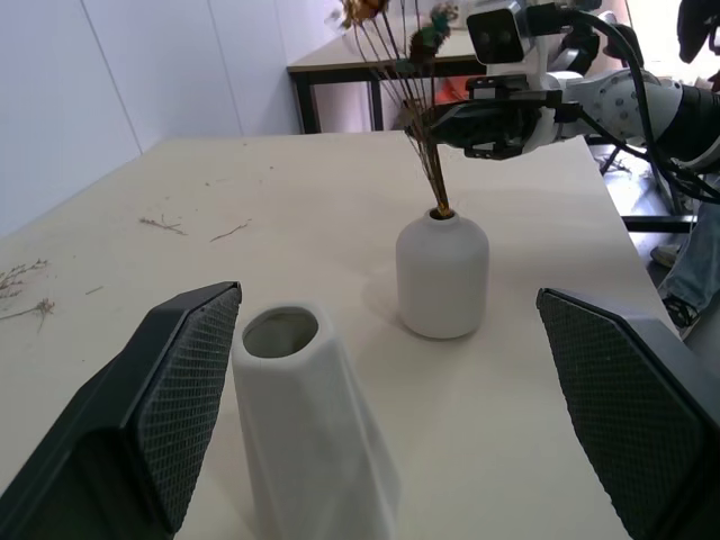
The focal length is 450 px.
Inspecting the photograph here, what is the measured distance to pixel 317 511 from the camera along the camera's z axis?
18.4 cm

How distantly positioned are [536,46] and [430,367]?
247 mm

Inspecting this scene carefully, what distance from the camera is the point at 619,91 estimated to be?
354mm

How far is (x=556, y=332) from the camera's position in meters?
0.097

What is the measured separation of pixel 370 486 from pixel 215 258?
0.344m

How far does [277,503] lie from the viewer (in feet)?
0.596

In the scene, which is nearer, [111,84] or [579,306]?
[579,306]

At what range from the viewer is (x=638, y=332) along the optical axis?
72mm

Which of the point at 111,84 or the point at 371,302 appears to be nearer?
the point at 371,302

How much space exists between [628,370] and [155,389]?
0.073m

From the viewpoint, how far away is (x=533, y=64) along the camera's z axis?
329 millimetres

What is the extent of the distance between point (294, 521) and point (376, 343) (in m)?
0.168

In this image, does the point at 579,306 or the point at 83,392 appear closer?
the point at 83,392

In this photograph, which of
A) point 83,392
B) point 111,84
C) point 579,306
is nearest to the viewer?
point 83,392

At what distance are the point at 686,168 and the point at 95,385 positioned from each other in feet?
1.484

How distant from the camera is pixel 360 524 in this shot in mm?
197

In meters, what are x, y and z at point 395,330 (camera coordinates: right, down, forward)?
(0.028, 0.046, 0.351)

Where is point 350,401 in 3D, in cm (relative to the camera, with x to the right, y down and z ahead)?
(-0.4, 5.1, 17.5)

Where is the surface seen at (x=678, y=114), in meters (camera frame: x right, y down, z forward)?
(0.256, -0.127, 0.352)

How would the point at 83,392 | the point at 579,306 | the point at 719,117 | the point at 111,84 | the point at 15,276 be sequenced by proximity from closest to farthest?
the point at 83,392
the point at 579,306
the point at 719,117
the point at 15,276
the point at 111,84

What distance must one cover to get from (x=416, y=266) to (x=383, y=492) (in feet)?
0.495

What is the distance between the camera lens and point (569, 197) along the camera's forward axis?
501 mm

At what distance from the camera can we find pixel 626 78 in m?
0.351
